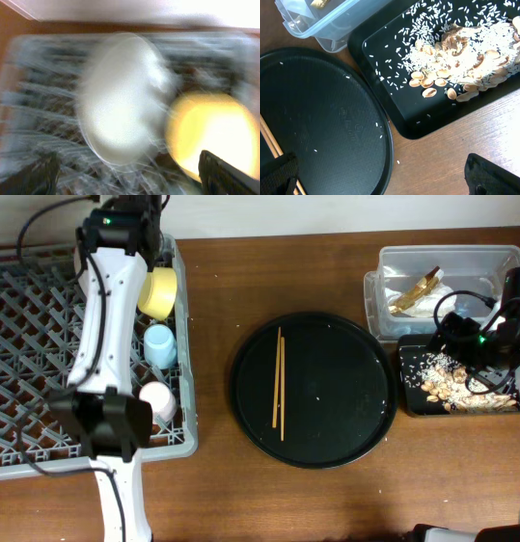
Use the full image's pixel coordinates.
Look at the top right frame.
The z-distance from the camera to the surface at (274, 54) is 30.7 cm.
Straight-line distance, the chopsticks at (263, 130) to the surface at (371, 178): 24.7 cm.
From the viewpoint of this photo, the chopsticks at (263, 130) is 35.4 cm away.
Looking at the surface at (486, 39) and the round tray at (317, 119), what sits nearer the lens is the surface at (486, 39).
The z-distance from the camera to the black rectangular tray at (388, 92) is 29.9 cm.
